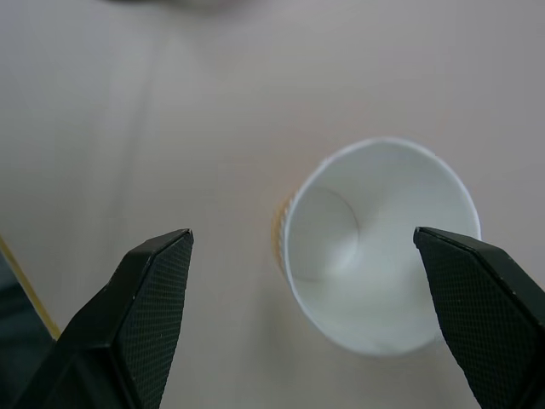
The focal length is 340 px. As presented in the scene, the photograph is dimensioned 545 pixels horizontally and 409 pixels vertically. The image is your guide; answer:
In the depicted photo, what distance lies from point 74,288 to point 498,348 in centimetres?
18.9

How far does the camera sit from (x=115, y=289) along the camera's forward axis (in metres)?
0.065

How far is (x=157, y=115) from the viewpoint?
188 millimetres

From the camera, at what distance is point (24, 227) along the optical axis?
0.175 meters

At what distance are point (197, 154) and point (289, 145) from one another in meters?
0.054

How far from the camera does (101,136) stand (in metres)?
0.183

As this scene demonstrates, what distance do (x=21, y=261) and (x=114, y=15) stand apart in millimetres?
142

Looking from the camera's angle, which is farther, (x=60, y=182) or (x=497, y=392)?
(x=60, y=182)

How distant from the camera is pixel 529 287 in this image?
6.5 centimetres

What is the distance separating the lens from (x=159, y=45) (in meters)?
0.188

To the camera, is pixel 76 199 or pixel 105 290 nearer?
pixel 105 290

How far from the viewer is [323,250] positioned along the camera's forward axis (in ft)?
0.649

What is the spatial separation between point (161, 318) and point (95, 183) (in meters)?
0.134

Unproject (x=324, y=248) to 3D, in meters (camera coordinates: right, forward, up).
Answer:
(0.033, 0.198, -0.026)

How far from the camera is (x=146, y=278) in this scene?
6.8 centimetres

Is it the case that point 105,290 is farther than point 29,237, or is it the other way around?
point 29,237

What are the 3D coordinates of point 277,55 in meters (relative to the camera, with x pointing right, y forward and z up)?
(0.006, 0.202, 0.089)

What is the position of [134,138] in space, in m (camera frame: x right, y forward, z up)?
(-0.074, 0.186, 0.036)

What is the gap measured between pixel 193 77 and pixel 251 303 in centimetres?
13.3

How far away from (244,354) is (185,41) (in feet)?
0.594

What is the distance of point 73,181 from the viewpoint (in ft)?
0.590
